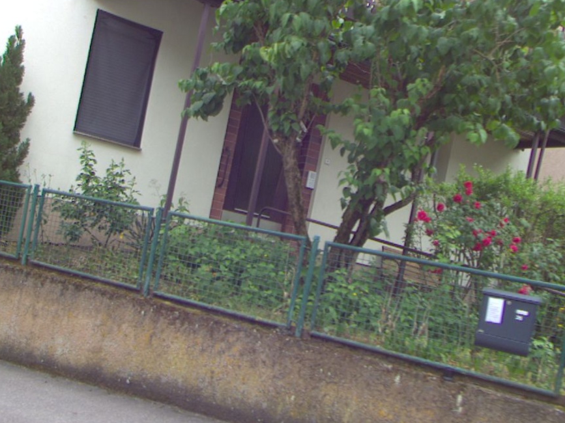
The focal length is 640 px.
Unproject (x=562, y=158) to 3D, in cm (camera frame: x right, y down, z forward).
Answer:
(681, -123, 1644)

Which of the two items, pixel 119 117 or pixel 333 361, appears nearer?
pixel 333 361

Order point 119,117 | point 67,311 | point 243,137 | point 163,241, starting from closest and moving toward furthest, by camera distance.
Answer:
point 67,311 → point 163,241 → point 119,117 → point 243,137

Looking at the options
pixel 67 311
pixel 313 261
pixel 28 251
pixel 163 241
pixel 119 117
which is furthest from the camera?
pixel 119 117

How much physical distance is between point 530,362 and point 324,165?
4902 mm

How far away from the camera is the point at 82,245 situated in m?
7.65

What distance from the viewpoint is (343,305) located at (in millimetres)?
5781

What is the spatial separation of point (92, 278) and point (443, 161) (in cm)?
665

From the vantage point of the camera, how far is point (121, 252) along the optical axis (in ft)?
22.2

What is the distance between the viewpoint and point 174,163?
27.5 feet

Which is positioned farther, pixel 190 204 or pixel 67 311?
pixel 190 204

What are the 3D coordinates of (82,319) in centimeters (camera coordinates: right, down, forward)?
(-186, 96, 582)

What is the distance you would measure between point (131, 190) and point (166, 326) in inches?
118

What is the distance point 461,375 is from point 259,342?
1557mm

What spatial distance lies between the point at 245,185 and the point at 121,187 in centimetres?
260

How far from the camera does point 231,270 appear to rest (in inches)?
245

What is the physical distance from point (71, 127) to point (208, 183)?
1.93 metres

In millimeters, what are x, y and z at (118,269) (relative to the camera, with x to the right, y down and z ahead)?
(-1649, 565, 6344)

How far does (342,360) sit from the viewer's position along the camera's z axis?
16.2ft

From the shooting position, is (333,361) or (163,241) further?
(163,241)

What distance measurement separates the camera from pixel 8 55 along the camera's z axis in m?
6.92

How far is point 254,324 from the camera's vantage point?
5.39m

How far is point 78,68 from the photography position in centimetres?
772
